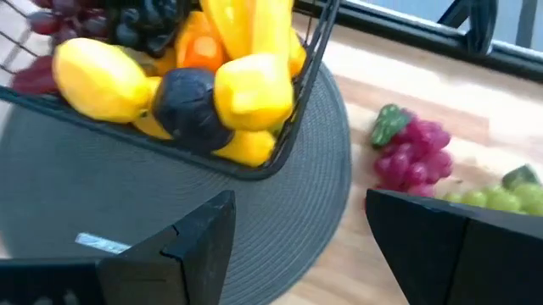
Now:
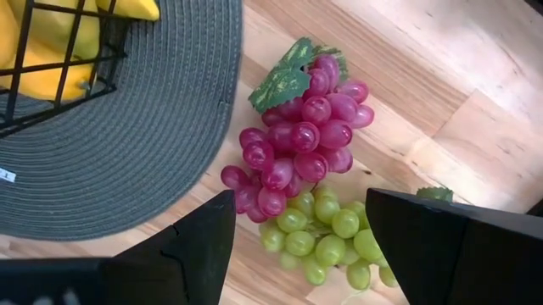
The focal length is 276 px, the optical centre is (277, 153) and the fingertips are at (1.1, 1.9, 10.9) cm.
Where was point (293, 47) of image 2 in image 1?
[383, 110]
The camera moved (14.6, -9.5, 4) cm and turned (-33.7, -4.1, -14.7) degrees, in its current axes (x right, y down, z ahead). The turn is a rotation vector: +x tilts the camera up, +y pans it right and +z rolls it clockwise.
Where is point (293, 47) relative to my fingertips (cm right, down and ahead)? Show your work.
Same point in image 1: (383, 110)
Lens distortion: small
Without the rotation = (383, 110) rotated by (33.7, 4.1, 14.7) degrees = (478, -56)
Parallax in x = 478 - 293 = 185 px
Pixels from centre = 478 - 277 = 201 px
Depth = (focal length · move right - pixels from centre · move ahead) / parallax = (276 · 14.6 - 201 · 4) / 185 = (4029.6 - 804) / 185 = 3225.6 / 185 = 17.4 cm
Right of the camera = (x - centre x) · depth / focal length = (293 - 277) · 17.4 / 276 = 1.0 cm
Down from the camera = (y - centre y) · depth / focal length = (47 - 153) · 17.4 / 276 = -6.7 cm
From the fingertips = (right, down, depth) - fingertips = (1.0, -6.7, 17.4) - (1.1, 1.9, 10.9) = (-0.1, -8.6, 6.5) cm
Between the fingers? no
